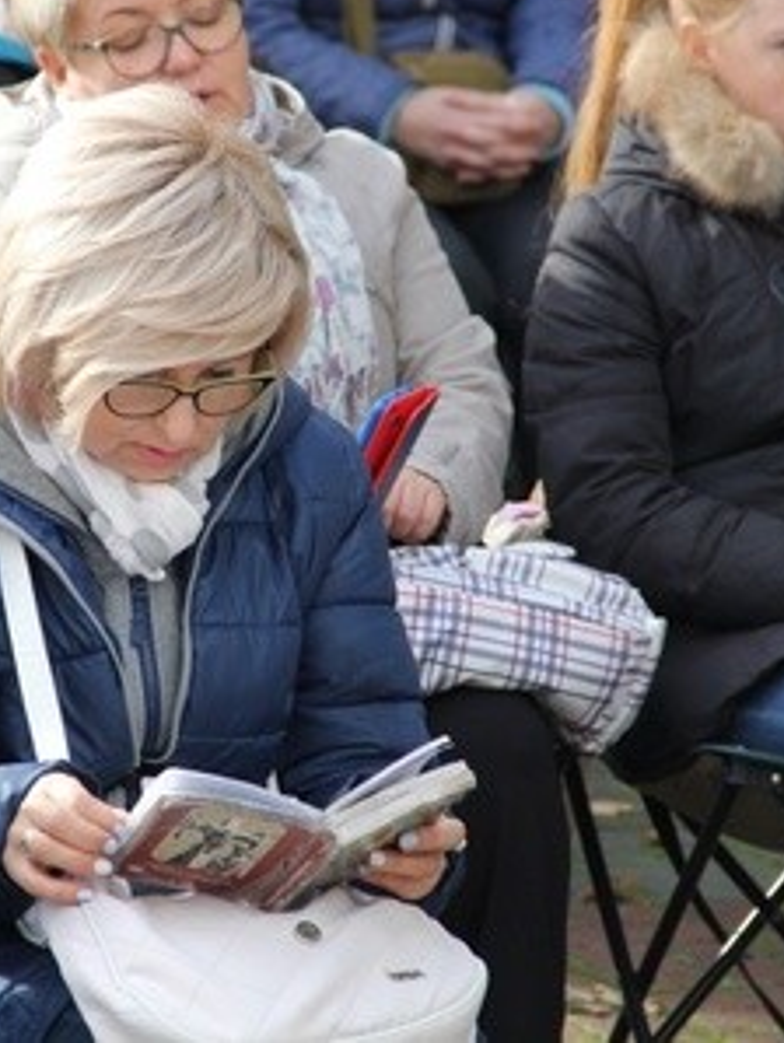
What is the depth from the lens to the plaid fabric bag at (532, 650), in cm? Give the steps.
Opposite edges: (389, 554), (659, 655)
True span across the line of sight ~ 40.2 cm
Apparent span = sqrt((659 - 389)**2 + (655 - 554)**2) = 288 px
Focal length ~ 6640 px
Depth = focal length * true span / apparent span = 6640 * 40.2 / 288 = 926.8 cm
